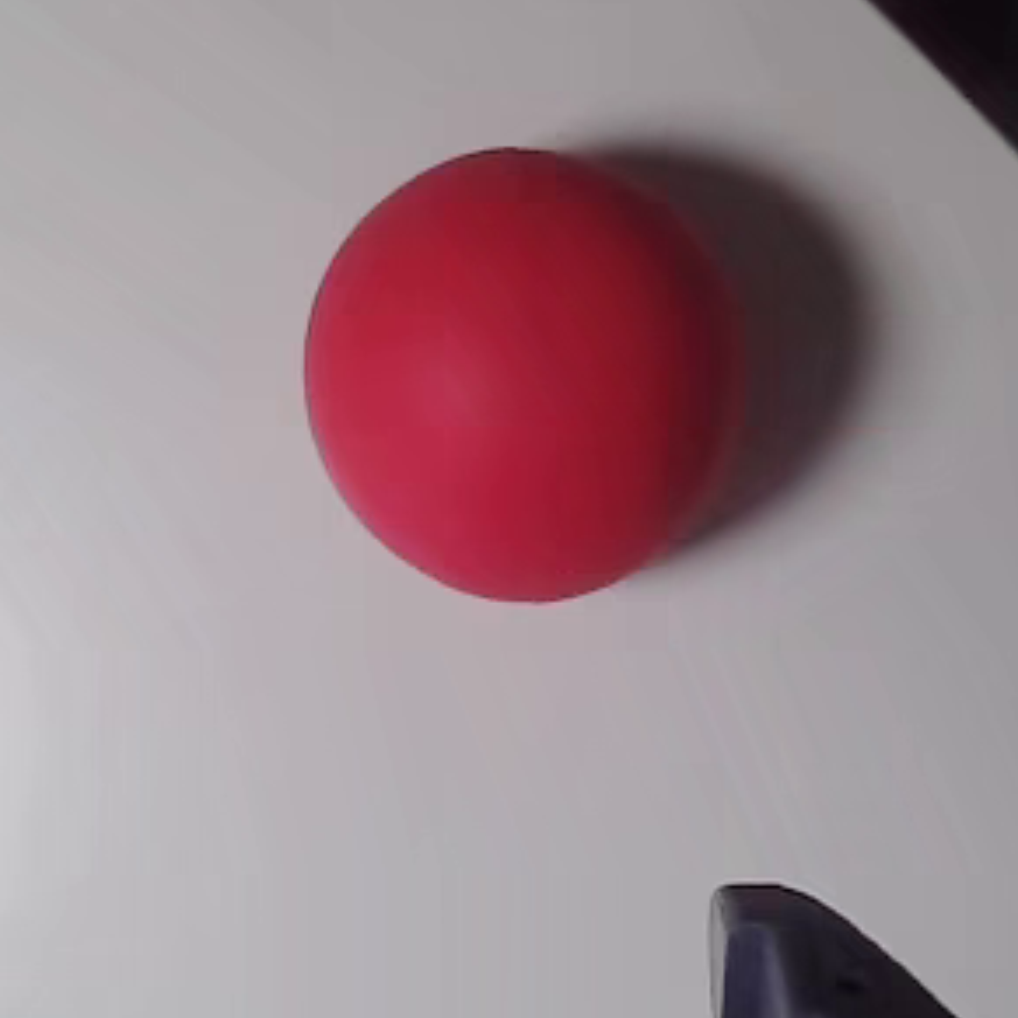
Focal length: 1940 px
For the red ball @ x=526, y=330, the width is 5.7 centimeters.
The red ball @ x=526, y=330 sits 23.0 centimeters from the camera.
